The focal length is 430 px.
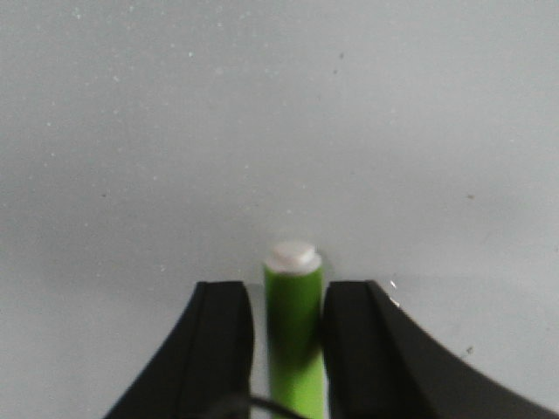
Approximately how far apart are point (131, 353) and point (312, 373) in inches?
2.18

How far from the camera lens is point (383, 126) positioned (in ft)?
0.377

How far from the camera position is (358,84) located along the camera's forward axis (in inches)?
4.45

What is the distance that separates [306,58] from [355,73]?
0.53 inches

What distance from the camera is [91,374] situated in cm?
13.3

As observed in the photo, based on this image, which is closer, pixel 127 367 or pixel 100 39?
pixel 100 39

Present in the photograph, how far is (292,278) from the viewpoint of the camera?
0.360 ft

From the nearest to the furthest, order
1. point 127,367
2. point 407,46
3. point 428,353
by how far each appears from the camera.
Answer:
point 428,353
point 407,46
point 127,367

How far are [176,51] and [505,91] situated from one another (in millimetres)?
86

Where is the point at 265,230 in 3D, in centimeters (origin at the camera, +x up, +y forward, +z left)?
(-0.8, 12.1, 0.5)

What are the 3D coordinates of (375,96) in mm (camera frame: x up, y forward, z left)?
(28, 113, -24)

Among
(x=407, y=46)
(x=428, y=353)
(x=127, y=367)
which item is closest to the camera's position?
(x=428, y=353)

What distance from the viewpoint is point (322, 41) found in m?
0.110

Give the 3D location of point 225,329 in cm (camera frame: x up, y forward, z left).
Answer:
(-2.7, 8.9, 1.2)

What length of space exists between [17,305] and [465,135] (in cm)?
13.7

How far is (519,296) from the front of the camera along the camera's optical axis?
0.407 feet

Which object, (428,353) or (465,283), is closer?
(428,353)

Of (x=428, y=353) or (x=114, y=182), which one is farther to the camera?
(x=114, y=182)

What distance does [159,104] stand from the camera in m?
0.115

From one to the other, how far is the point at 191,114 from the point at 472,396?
90 millimetres

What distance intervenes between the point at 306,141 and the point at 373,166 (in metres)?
0.020

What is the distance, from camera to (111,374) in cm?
13.3

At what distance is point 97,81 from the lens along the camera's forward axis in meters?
0.114
